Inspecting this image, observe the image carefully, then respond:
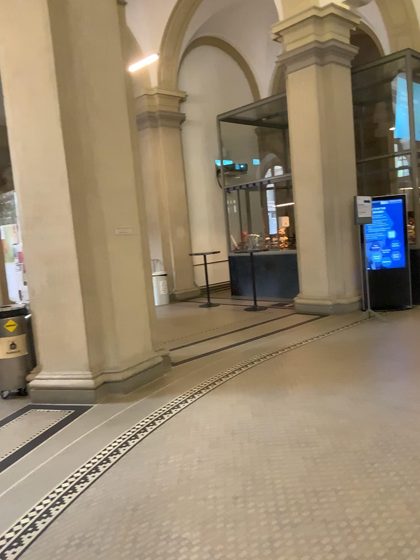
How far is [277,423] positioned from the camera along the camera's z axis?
3545mm

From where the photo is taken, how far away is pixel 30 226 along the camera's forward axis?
441cm

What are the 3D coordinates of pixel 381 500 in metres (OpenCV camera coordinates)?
(0.90, 1.15, 2.47)

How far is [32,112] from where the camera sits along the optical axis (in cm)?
430

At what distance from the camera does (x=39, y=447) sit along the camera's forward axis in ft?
11.4

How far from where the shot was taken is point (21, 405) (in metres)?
4.40

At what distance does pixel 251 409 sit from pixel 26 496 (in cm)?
178

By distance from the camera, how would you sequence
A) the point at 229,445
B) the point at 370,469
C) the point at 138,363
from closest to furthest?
the point at 370,469 → the point at 229,445 → the point at 138,363

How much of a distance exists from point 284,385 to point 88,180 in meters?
2.67

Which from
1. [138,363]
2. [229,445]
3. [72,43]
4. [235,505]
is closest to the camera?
[235,505]

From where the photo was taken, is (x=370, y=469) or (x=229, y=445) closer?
(x=370, y=469)

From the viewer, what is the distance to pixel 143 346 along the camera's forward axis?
16.3 feet

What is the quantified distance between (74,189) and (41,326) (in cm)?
135

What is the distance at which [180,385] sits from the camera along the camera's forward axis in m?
4.59

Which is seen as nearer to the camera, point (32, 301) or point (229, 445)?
point (229, 445)

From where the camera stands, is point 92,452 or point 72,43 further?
point 72,43

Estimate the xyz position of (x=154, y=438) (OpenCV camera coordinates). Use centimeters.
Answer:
(-41, 116, 345)

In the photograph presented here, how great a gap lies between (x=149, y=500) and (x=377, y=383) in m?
2.42

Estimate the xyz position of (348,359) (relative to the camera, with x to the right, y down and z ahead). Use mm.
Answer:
(1456, 834, 4960)

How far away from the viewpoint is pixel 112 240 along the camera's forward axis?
4.59 meters

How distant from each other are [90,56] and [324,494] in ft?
13.7

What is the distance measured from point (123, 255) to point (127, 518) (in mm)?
2693

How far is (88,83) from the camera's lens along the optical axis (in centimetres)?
444
